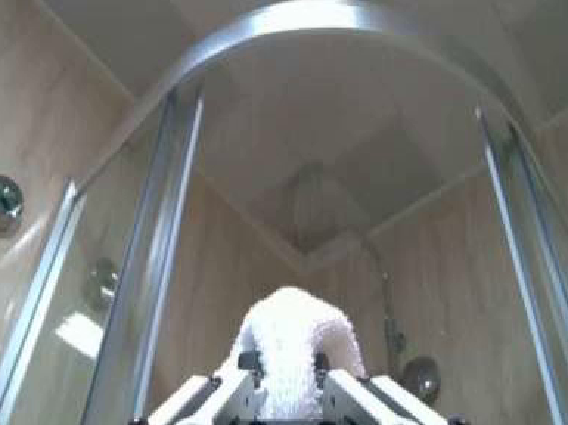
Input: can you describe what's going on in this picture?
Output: a gripper is holding up a fluffy white cloth in front of a shower enclosure. the enclosure has a curved shiny metal rail on top and glass panels, with beige walls behind it. the camera is tilted up, so the ceiling is visible too.
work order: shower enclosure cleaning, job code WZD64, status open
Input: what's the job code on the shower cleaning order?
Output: WZD64
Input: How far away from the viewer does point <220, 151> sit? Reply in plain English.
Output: Depth: 52.1 inches.
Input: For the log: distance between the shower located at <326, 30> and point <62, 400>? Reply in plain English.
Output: About 25.9 inches.
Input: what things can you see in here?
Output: a white cloth, gripper jaws, glass panels, a curved metal rail, shower fittings, walls and a ceiling
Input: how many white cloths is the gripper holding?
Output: just one
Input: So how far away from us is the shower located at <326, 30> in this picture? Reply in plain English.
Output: I'd estimate 29.7 inches.
